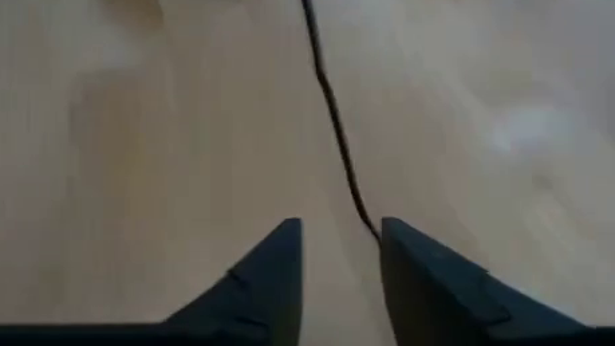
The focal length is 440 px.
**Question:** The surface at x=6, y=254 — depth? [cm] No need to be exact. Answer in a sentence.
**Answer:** The camera is 14 centimetres from the surface at x=6, y=254.

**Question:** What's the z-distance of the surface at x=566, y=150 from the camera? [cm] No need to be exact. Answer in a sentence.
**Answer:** It's roughly 18 centimetres from the lens.

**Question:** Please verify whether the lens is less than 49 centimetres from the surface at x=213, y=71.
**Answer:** yes

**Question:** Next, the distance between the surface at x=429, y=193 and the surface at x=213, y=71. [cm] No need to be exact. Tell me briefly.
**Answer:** Roughly 11 centimetres.

